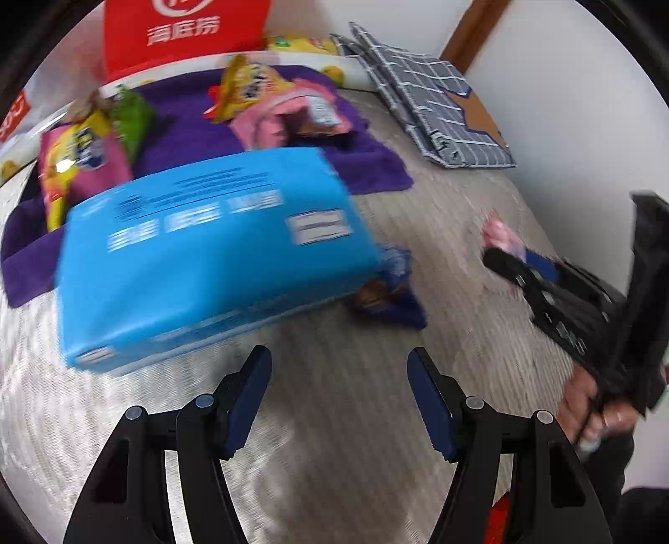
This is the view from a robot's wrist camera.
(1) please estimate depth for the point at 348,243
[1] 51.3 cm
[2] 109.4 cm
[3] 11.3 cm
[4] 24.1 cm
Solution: 3
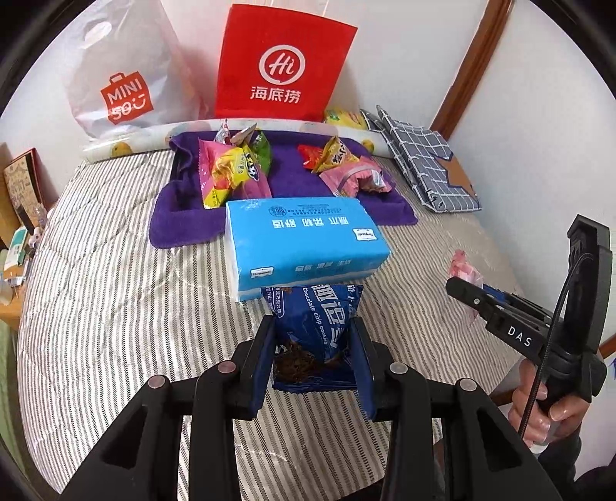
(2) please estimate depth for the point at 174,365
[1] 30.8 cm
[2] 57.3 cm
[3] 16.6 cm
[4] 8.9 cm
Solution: 3
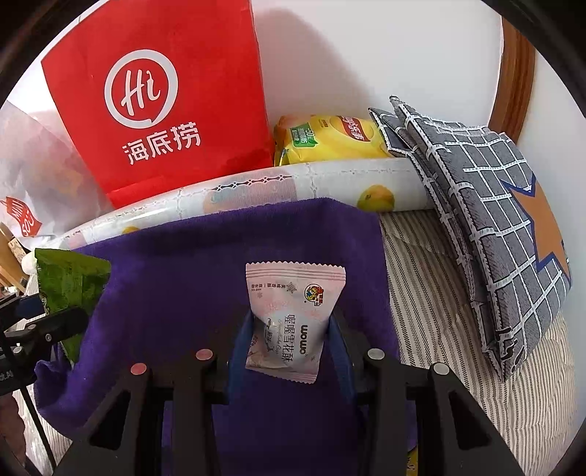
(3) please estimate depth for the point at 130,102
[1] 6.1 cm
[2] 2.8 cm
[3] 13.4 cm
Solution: 3
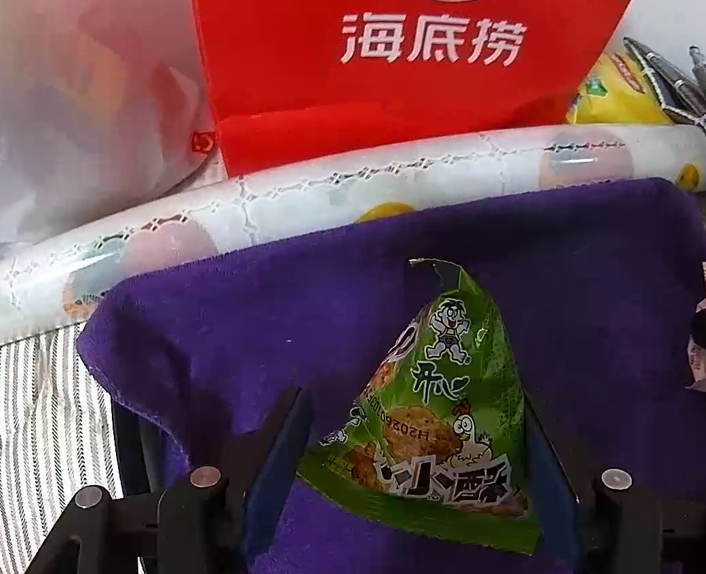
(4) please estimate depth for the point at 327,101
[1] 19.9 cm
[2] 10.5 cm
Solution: 1
